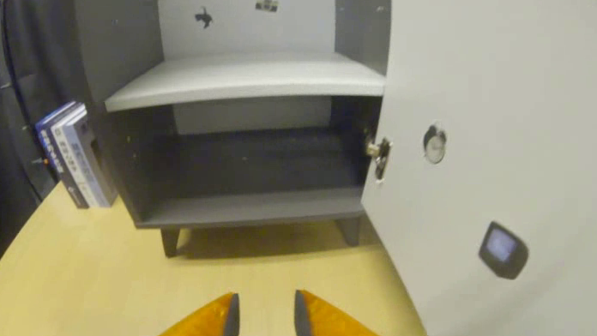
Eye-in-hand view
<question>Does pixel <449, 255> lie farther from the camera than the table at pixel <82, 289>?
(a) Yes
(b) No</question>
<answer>(b) No</answer>
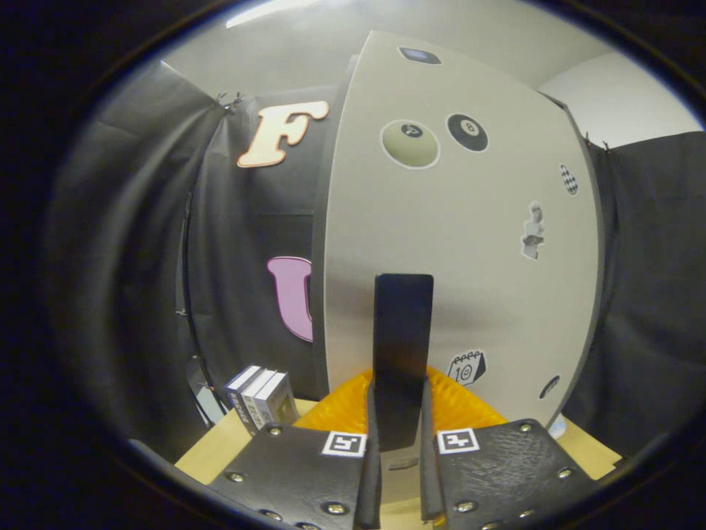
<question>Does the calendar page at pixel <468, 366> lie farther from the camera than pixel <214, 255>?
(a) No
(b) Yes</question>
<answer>(a) No</answer>
